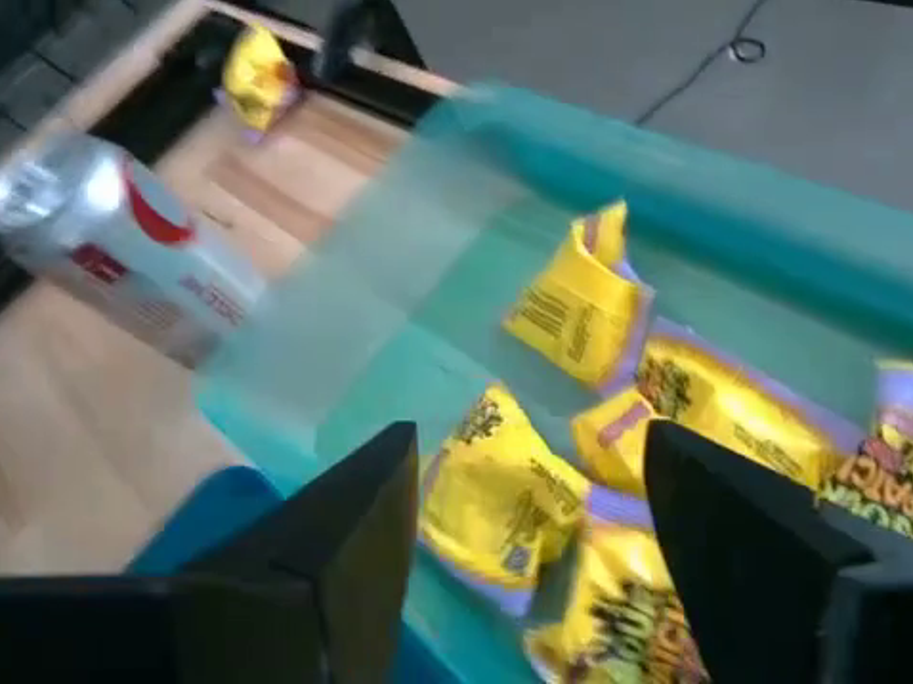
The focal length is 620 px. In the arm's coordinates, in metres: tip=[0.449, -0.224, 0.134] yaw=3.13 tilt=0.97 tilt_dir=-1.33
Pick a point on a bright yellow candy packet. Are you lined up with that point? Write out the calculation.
Bright yellow candy packet: pixel (501, 509)
Spot straight below the gripper: (635, 579)
Gap right in the image ≈ -0.046 m
Gap up in the image ≈ 0.029 m
Image right, in the arm's axes = (cos(yaw), sin(yaw)) = (cos(3.13), sin(3.13)) = (-1.000, 0.012)
Image up, in the arm's axes = (-sin(yaw), cos(yaw)) = (-0.012, -1.000)
Move = gap right × image right + gap up × image up = -0.046 × (-1.000, 0.012) + 0.029 × (-0.012, -1.000) = (0.046, -0.030) m
New position = tip + move = (0.449, -0.224) + (0.046, -0.030) = (0.495, -0.254) m
Distance to move = √(0.046² + (-0.030)²) = 0.055 m
Lined up (within 0.02 m)? 0.055 ≥ 0.02, so no
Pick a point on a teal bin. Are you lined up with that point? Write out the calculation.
Teal bin: pixel (816, 279)
Spot straight below the gripper: (635, 579)
Gap right in the image ≈ 0.082 m
Gap up in the image ≈ 0.104 m
Image right, in the arm's axes = (cos(yaw), sin(yaw)) = (cos(3.13), sin(3.13)) = (-1.000, 0.012)
Image up, in the arm's axes = (-sin(yaw), cos(yaw)) = (-0.012, -1.000)
Move = gap right × image right + gap up × image up = 0.082 × (-1.000, 0.012) + 0.104 × (-0.012, -1.000) = (-0.083, -0.103) m
New position = tip + move = (0.449, -0.224) + (-0.083, -0.103) = (0.366, -0.327) m
Distance to move = √((-0.083)² + (-0.103)²) = 0.132 m
Lined up (within 0.02 m)? 0.132 ≥ 0.02, so no
